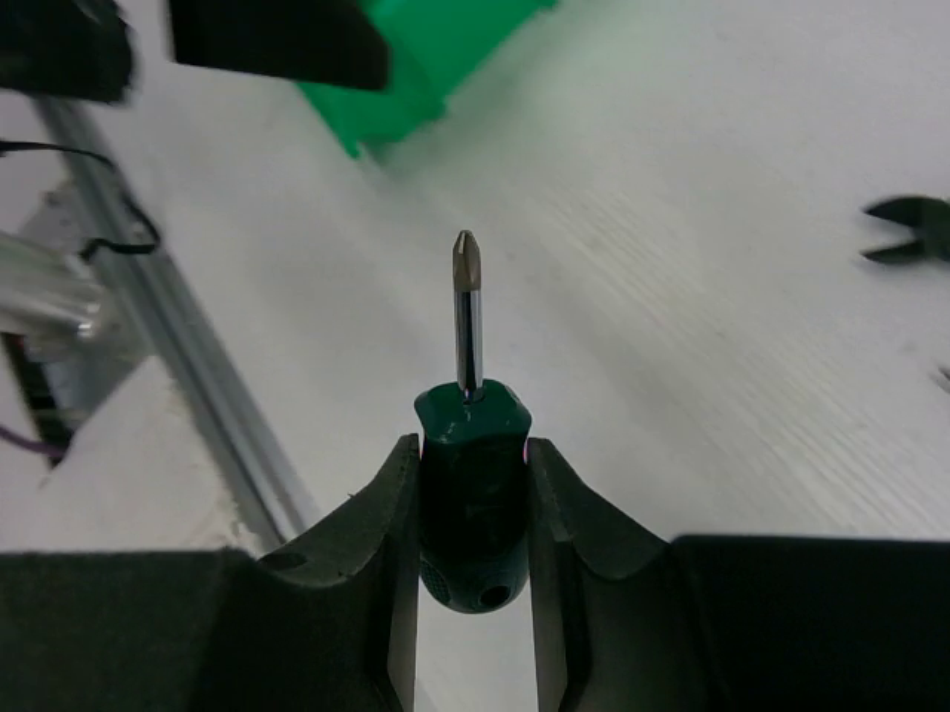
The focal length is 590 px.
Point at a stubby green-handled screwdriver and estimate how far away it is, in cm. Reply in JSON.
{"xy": [477, 423], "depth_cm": 13.0}
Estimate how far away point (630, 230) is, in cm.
28.8
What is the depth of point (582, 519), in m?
0.089
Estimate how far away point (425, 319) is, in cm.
32.2
